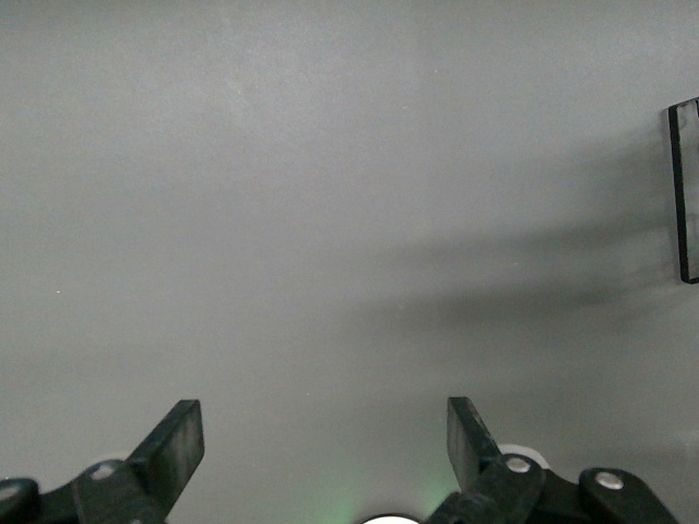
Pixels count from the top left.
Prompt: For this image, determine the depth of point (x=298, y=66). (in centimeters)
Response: Roughly 48.6 centimeters.

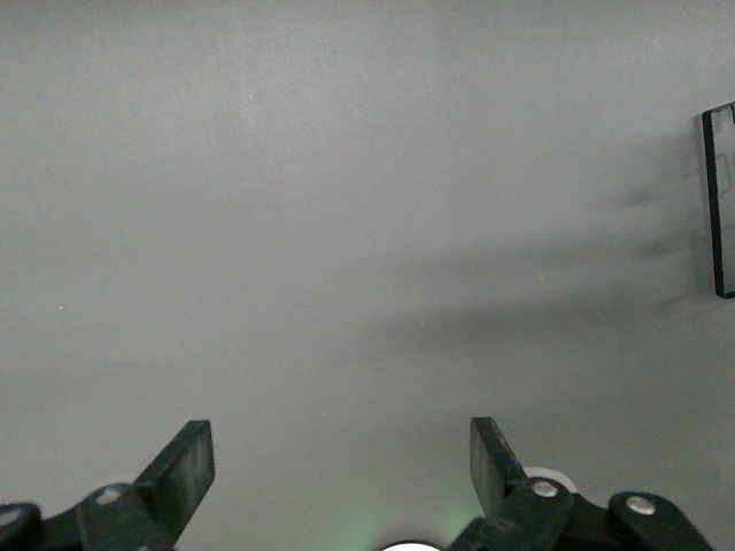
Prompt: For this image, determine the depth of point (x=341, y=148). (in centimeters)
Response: Roughly 50.8 centimeters.

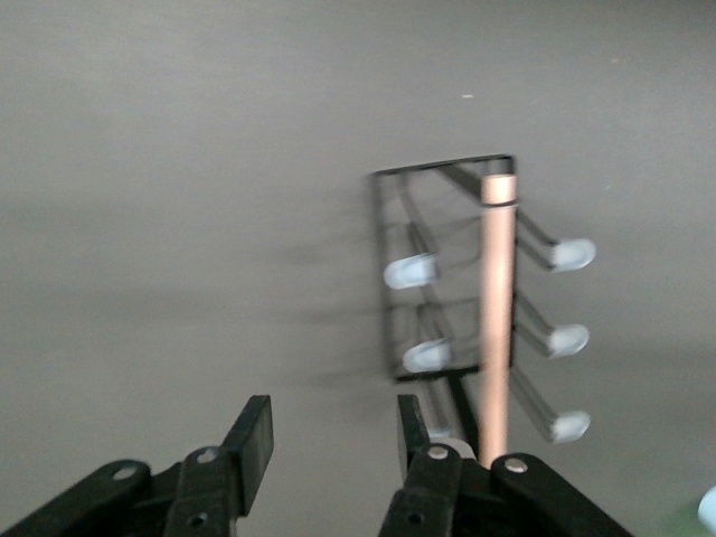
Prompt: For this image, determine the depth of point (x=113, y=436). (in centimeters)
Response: Roughly 50.5 centimeters.

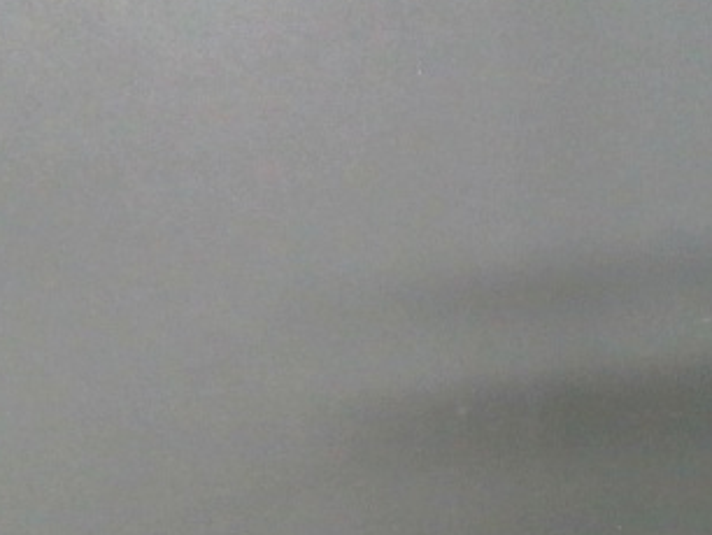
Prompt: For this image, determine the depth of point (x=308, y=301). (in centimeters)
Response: Roughly 54.9 centimeters.

